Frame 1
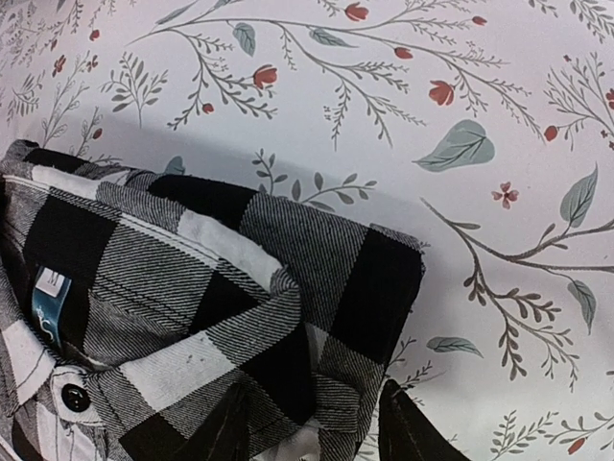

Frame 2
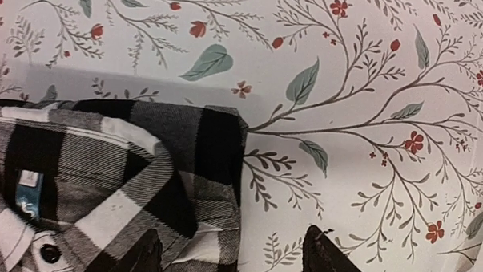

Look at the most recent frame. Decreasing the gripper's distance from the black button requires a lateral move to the left.
